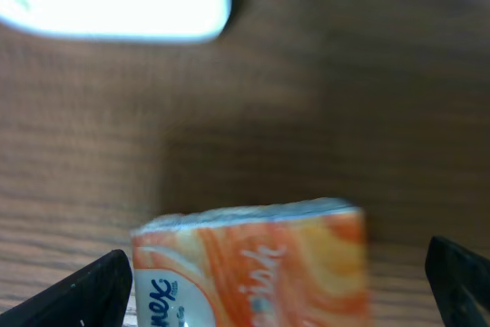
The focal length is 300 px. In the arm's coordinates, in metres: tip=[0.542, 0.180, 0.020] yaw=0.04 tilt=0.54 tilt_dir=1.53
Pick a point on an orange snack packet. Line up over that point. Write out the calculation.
Orange snack packet: at (243, 266)
Where the gripper would land: (269, 270)
Gap right in the picture: about -0.008 m
Gap up in the picture: about 0.003 m
Picture right, in the arm's axes = (cos(yaw), sin(yaw)) = (cos(0.04), sin(0.04)) = (0.999, 0.040)
Picture up, in the arm's axes = (-sin(yaw), cos(yaw)) = (-0.040, 0.999)
Move = gap right * picture right + gap up * picture up = -0.008 * (0.999, 0.040) + 0.003 * (-0.040, 0.999) = (-0.008, 0.003) m
Goal = tip + move = (0.542, 0.180) + (-0.008, 0.003) = (0.534, 0.183) m
Distance to move = sqrt((-0.008)^2 + 0.003^2) = 0.009 m
Lined up before moving (within 0.02 m)? 0.009 < 0.02, so yes
